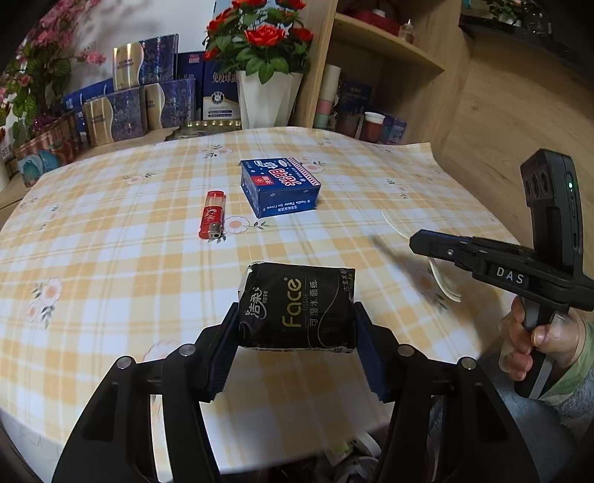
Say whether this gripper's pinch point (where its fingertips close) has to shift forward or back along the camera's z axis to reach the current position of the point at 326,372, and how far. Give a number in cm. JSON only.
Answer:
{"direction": "forward", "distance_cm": 2.2}

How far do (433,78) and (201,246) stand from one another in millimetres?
842

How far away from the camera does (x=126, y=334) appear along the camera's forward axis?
0.14 m

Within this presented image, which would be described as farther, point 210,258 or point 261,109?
point 261,109

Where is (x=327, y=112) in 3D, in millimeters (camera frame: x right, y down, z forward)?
(91, -379, 558)

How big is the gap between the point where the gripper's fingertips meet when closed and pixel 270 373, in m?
0.06

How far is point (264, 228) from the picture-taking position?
257mm

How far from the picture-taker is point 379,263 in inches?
9.70

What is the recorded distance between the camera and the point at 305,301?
109 millimetres

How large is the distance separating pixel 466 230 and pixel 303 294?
40.5cm

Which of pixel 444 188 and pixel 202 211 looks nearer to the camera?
pixel 202 211

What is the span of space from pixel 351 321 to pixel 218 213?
0.20 metres

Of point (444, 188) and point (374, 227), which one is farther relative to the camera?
point (444, 188)

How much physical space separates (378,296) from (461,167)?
2.373 ft

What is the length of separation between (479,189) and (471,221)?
316 millimetres

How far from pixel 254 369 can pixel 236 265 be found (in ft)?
0.33

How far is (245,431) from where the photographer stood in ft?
0.37

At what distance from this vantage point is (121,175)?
0.31m

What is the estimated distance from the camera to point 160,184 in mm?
297

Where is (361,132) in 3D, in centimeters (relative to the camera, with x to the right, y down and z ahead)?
(21.4, -37.0, 64.9)

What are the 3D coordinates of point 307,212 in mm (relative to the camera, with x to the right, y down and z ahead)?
(15, -45, 294)

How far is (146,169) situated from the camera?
1.067 ft

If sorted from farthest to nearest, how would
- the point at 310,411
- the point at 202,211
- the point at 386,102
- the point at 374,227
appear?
the point at 386,102, the point at 374,227, the point at 202,211, the point at 310,411

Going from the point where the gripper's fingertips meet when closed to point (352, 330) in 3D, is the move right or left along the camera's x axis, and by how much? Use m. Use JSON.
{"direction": "right", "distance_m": 0.028}

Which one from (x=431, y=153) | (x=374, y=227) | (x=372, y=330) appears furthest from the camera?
(x=431, y=153)

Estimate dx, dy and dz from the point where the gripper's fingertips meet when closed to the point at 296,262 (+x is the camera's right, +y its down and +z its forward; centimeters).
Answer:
(0.2, -2.0, 9.8)

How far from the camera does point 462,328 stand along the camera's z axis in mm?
193
